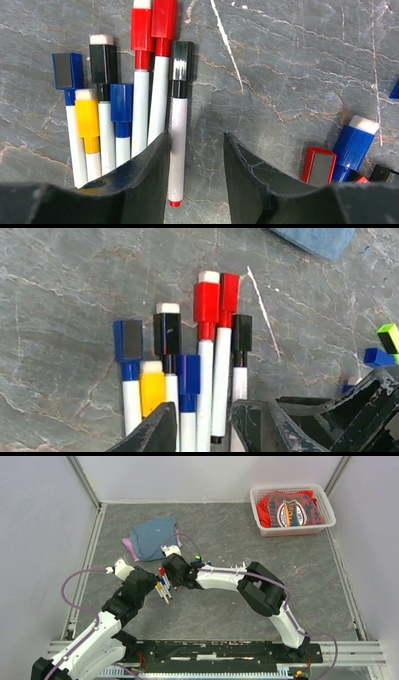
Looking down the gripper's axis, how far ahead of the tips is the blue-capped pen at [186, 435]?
4.2 cm

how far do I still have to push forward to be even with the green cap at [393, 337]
14.9 cm

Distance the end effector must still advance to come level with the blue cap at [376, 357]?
13.0 cm

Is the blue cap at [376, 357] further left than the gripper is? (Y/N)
N

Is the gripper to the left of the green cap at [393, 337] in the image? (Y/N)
Y

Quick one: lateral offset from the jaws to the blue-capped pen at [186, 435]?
left: 1.9 cm

